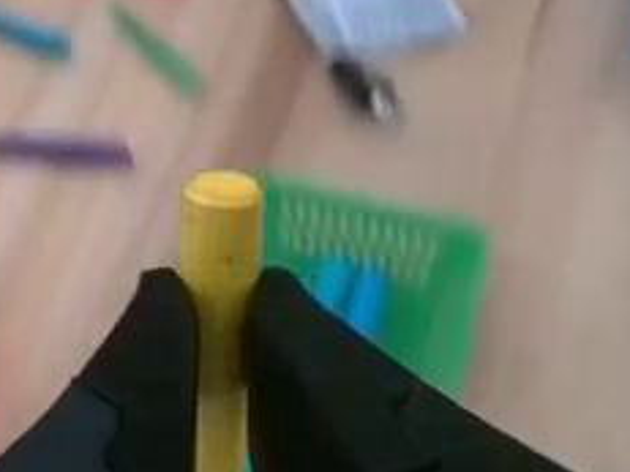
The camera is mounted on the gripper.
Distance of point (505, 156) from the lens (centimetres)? 49.7
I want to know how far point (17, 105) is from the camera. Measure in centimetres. 49.8
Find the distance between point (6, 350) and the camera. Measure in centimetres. 44.2
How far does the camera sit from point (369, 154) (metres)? 0.495
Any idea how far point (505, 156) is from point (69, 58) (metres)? 0.254
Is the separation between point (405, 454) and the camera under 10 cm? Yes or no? Yes
